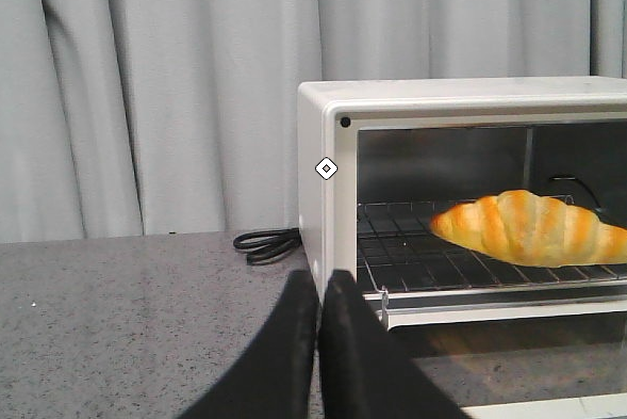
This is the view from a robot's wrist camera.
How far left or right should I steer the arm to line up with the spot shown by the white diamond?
0.9cm right.

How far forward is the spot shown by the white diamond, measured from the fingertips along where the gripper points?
27.2cm.

